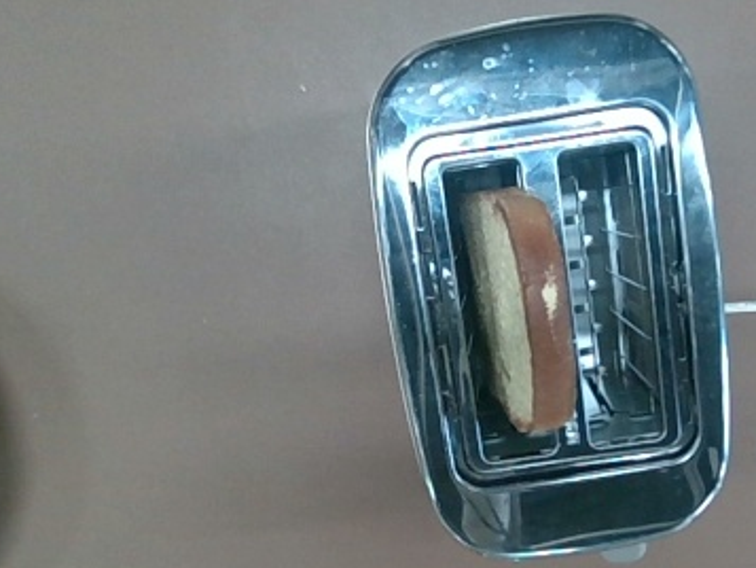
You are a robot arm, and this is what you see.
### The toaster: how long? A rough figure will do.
24 centimetres.

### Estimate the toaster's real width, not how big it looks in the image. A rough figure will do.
15 centimetres.

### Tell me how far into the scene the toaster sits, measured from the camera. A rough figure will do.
36 centimetres.

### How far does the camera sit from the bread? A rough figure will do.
32 centimetres.

